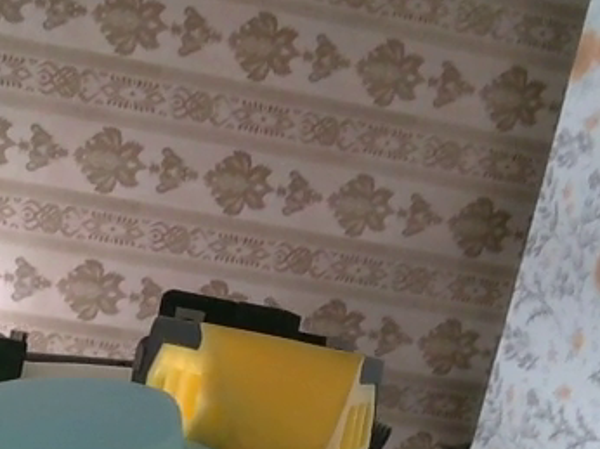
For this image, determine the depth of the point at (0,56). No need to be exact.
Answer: 26 inches
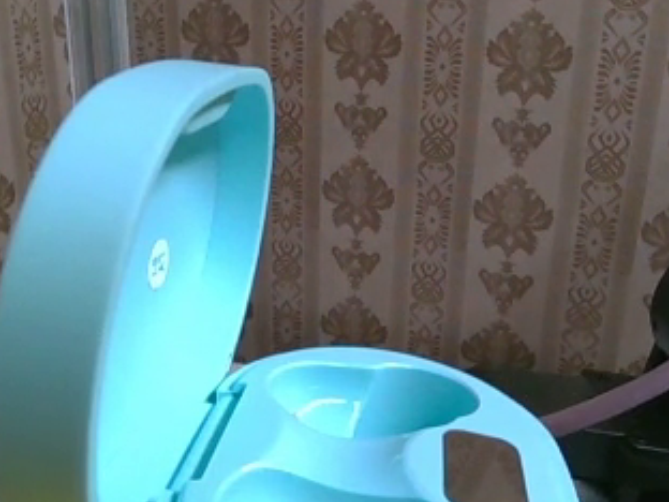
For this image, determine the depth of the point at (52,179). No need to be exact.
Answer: 3 inches
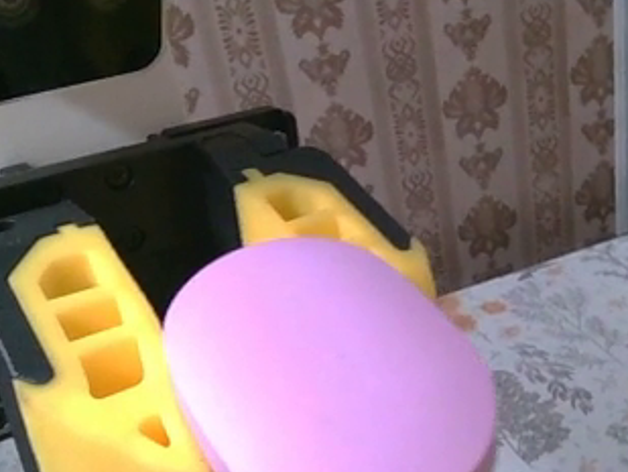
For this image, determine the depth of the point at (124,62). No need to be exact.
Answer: 7 inches
